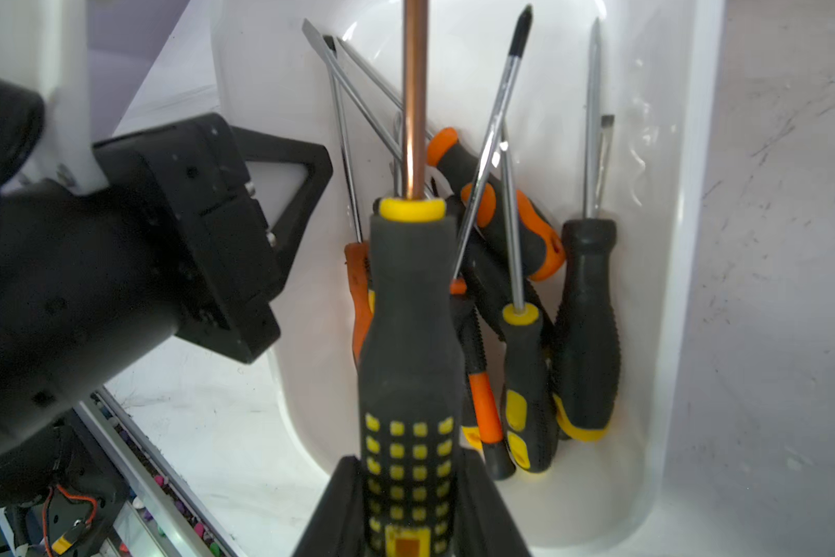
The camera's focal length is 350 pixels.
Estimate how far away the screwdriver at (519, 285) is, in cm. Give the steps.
Physical size ≈ 13.2 cm
Edge pixels: (510, 155), (534, 473)
Size in pixels = √((534 − 510)² + (473 − 155)²) = 319 px
Distance from the camera = focal length × physical size ÷ size in pixels = 350 × 13.2 ÷ 319 = 14.5 cm
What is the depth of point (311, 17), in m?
0.18
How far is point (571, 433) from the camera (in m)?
0.15
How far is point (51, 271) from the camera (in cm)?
9.2
